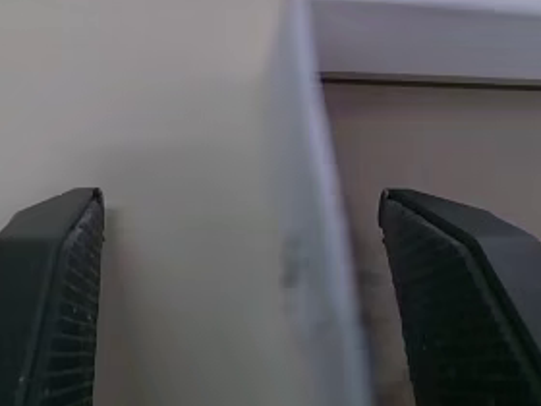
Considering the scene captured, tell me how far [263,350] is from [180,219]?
0.069 ft

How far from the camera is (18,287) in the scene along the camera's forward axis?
0.226 ft

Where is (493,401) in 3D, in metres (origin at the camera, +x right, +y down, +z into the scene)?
(0.019, 0.017, 0.069)

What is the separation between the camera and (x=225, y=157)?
110 millimetres

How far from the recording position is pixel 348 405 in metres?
0.095

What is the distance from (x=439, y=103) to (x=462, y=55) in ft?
0.036

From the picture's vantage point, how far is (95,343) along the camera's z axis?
9.7cm

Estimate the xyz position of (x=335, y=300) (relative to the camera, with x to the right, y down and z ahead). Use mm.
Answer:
(8, 12, 100)

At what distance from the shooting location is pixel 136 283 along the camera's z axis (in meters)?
0.102

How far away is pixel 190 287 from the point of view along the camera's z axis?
0.337ft

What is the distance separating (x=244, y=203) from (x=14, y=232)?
1.45 inches

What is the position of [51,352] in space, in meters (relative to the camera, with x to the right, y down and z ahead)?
(-0.019, 0.013, 0.065)

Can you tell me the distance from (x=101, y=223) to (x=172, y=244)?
10mm

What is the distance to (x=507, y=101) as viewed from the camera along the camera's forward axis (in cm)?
13.4

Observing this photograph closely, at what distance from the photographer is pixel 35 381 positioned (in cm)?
6.1

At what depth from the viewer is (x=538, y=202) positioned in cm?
12.6
